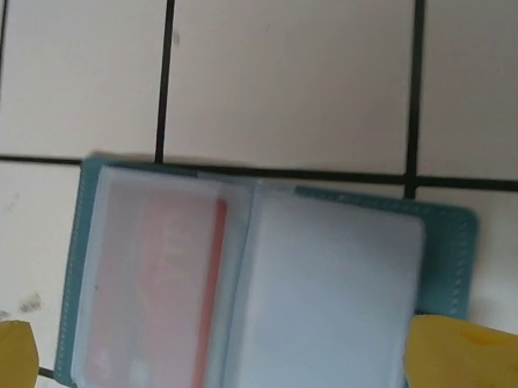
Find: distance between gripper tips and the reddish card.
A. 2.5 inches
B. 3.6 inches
B
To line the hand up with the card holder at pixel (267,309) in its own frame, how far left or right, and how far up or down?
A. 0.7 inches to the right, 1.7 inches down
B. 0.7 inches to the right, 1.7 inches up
A
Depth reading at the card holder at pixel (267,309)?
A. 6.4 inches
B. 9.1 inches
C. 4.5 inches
A
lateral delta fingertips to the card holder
0.7 inches to the right
